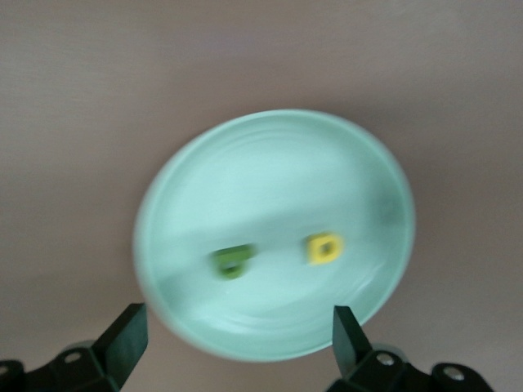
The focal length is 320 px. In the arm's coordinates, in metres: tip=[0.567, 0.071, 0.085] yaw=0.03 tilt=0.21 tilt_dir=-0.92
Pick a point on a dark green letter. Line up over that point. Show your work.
Dark green letter: pixel (232, 261)
Going straight down, the gripper lands at: (234, 244)
Offset right in the image ~ -0.002 m
Offset up in the image ~ -0.014 m
Image right, in the arm's axes = (cos(yaw), sin(yaw)) = (cos(0.03), sin(0.03)) = (1.000, 0.030)
Image up, in the arm's axes = (-sin(yaw), cos(yaw)) = (-0.030, 1.000)
Move = offset right * image right + offset up * image up = -0.002 * (1.000, 0.030) + (-0.014) * (-0.030, 1.000) = (-0.002, -0.014) m
Goal = tip + move = (0.567, 0.071) + (-0.002, -0.014) = (0.565, 0.057) m
Length of the move = sqrt((-0.002)**2 + (-0.014)**2) = 0.014 m
Lined up to begin with (within 0.02 m)? 0.014 < 0.02, so yes
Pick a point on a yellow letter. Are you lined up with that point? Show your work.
Yellow letter: pixel (323, 247)
Going straight down, the gripper lands at: (234, 244)
Offset right in the image ~ 0.071 m
Offset up in the image ~ -0.009 m
Image right, in the arm's axes = (cos(yaw), sin(yaw)) = (cos(0.03), sin(0.03)) = (1.000, 0.030)
Image up, in the arm's axes = (-sin(yaw), cos(yaw)) = (-0.030, 1.000)
Move = offset right * image right + offset up * image up = 0.071 * (1.000, 0.030) + (-0.009) * (-0.030, 1.000) = (0.071, -0.007) m
Goal = tip + move = (0.567, 0.071) + (0.071, -0.007) = (0.638, 0.064) m
Length of the move = sqrt(0.071**2 + (-0.007)**2) = 0.071 m
Lined up (within 0.02 m)? 0.071 >= 0.02, so no
